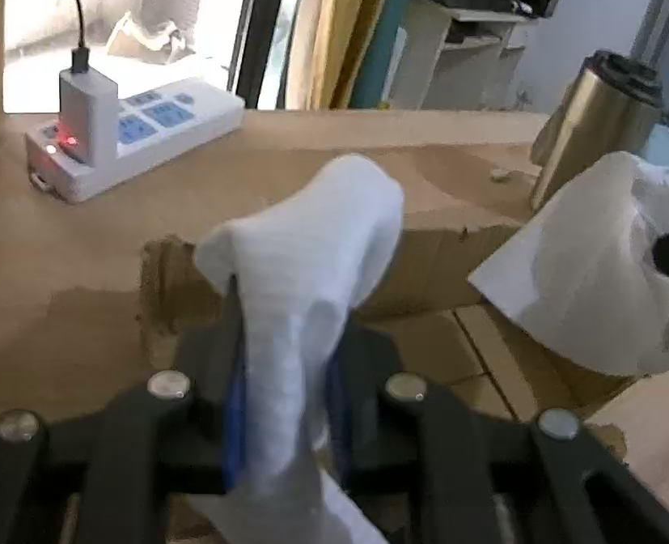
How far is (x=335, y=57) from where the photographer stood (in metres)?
0.999

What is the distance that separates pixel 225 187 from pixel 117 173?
0.277 feet

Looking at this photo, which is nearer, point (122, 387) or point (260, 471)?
point (260, 471)

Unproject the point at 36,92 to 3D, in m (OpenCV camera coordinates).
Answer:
(-1.254, -0.709, 1.713)

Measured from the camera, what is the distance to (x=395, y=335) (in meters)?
0.307

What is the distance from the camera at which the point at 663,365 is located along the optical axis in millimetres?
190

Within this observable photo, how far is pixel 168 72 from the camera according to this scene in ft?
6.400

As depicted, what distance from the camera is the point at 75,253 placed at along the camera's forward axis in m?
0.282

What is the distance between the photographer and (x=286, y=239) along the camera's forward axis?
100mm

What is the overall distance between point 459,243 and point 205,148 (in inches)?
9.13

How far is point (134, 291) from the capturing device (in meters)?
0.279

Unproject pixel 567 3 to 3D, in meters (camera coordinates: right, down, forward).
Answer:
(1.031, -1.068, 1.714)

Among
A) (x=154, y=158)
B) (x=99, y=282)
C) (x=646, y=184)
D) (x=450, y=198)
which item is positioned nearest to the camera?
(x=646, y=184)

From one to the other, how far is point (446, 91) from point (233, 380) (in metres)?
1.665

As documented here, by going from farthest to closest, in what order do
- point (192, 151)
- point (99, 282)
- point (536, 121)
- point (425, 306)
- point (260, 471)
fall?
point (536, 121) → point (192, 151) → point (425, 306) → point (99, 282) → point (260, 471)

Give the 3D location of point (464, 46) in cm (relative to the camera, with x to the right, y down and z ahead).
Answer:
(40.5, -65.3, 133.7)

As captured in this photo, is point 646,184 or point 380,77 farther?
point 380,77

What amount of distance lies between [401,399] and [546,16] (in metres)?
1.997

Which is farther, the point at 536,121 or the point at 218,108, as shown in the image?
the point at 536,121

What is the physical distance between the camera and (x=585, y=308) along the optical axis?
0.668ft

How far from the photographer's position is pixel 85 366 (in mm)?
234

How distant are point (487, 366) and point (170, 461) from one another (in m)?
0.265

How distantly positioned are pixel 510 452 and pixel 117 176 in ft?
1.078
